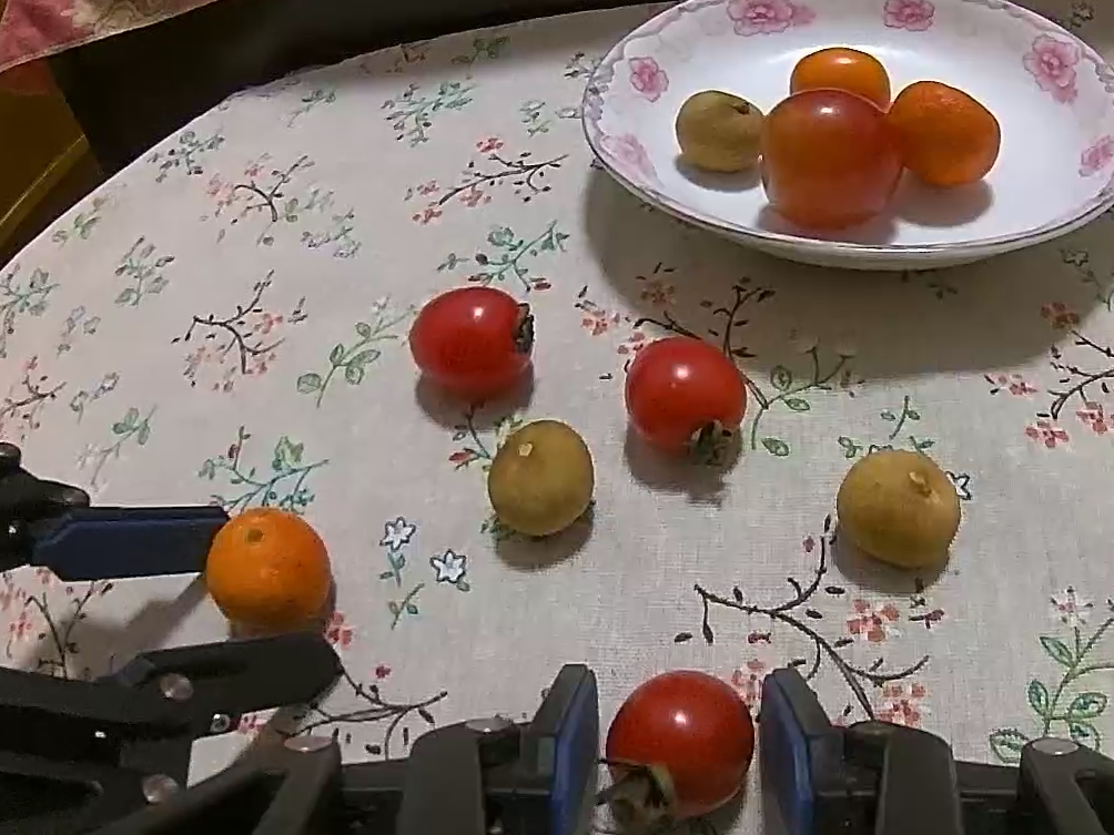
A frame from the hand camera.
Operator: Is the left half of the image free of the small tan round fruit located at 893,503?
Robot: yes
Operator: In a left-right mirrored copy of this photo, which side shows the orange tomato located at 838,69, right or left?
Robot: left
